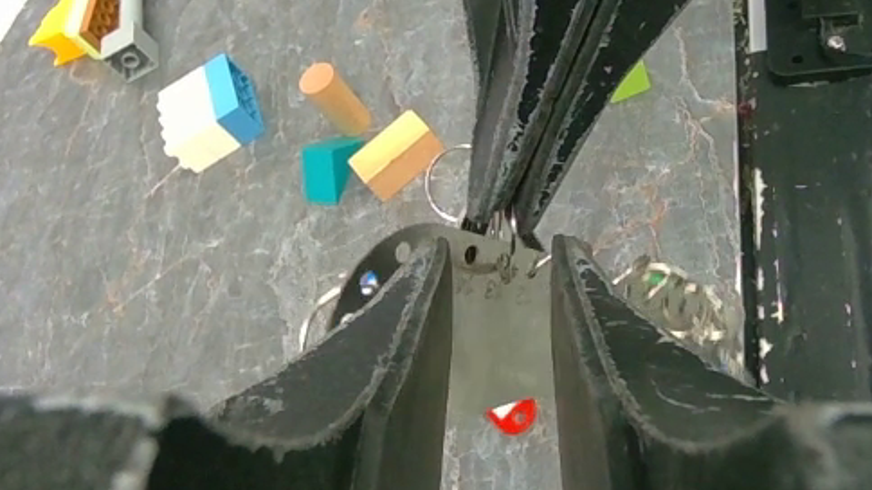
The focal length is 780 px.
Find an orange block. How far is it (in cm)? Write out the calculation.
Position in the image: (404, 146)
Opposite edges: (364, 183), (428, 128)
Size in pixels = sqrt((428 - 364)^2 + (183 - 128)^2) = 84 px
Actual size: about 5.0 cm
Distance from the camera = focal length * actual size / size in pixels = 780 * 5.0 / 84 = 46.4 cm
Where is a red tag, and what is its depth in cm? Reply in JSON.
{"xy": [510, 426], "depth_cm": 36.8}
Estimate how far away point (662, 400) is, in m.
0.075
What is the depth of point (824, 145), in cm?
39.3
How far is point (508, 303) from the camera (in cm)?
16.2
